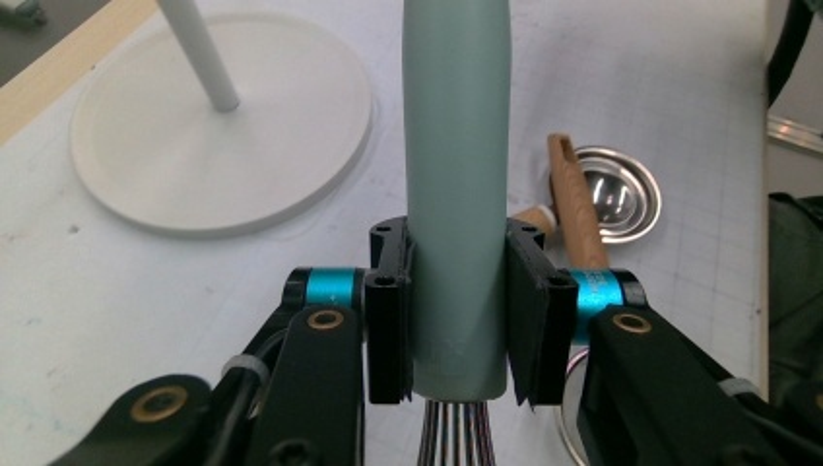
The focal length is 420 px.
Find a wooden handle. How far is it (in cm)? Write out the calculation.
Pixel: (569, 187)
Edge pixels: (555, 207), (591, 197)
Size in pixels = √((591 − 555)² + (207 − 197)²) = 37 px
True size ≈ 2.2 cm
Distance = focal length × true size ÷ size in pixels = 420 × 2.2 ÷ 37 = 25.0 cm
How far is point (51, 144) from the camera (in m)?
0.293
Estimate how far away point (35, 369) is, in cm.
22.4
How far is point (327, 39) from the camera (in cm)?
33.6
